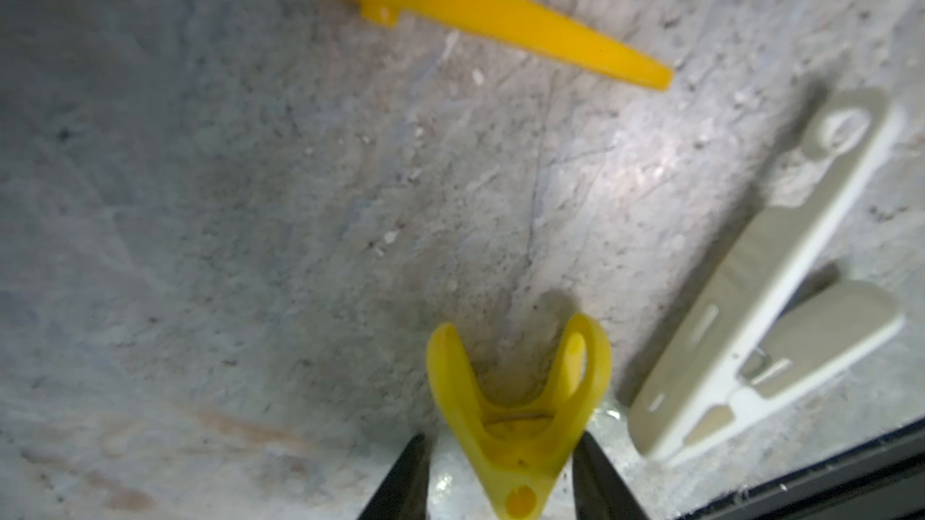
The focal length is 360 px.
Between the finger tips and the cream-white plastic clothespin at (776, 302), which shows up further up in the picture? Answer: The cream-white plastic clothespin at (776, 302).
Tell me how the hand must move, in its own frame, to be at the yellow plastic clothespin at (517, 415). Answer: Right: 0.004 m / up: 0.014 m / back: 0.002 m.
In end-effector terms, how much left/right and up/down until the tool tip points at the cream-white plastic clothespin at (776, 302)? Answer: Right: 0.051 m / up: 0.048 m.
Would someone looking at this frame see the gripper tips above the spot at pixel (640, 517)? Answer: Yes.
